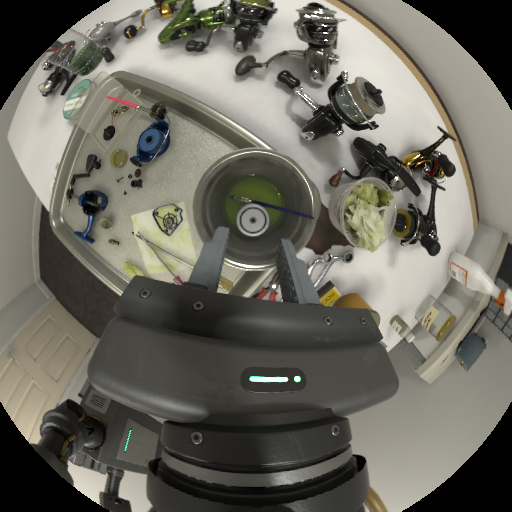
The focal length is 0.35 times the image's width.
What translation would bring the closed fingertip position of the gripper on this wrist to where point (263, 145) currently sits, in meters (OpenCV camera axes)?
(0.011, -0.117, 0.027)

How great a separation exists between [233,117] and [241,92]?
0.143 feet

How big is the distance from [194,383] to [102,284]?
5.469 ft

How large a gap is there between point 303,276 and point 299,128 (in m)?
0.208

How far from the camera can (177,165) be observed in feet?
0.662

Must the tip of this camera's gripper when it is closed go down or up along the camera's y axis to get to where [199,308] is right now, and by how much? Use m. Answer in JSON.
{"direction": "down", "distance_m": 0.029}

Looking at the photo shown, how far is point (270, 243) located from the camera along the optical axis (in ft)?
0.720

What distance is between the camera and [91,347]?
46.75 inches

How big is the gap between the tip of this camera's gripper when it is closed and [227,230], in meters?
0.026

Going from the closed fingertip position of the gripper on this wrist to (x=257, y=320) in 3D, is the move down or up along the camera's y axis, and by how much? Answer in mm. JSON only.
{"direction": "down", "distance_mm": 33}

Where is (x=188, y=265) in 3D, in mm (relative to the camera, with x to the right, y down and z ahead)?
(-99, 14, 247)

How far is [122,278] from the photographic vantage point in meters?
0.255

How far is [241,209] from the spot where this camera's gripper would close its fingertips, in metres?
0.058

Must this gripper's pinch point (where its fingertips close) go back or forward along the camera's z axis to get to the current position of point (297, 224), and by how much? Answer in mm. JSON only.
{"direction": "forward", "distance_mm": 47}

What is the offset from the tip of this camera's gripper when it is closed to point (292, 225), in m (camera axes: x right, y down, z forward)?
(0.046, -0.025, 0.056)

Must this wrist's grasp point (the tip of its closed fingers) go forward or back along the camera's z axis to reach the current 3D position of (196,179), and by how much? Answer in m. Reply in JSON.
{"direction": "forward", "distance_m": 0.059}

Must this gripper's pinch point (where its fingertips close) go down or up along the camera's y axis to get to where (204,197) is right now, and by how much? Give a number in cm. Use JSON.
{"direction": "up", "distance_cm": 4.9}

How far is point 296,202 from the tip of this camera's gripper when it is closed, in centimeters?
8.5

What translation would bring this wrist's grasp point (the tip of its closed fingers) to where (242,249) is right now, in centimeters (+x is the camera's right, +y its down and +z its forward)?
(-1.4, 0.3, 5.9)

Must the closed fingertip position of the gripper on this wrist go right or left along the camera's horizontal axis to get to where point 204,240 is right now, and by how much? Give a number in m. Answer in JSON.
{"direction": "left", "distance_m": 0.050}
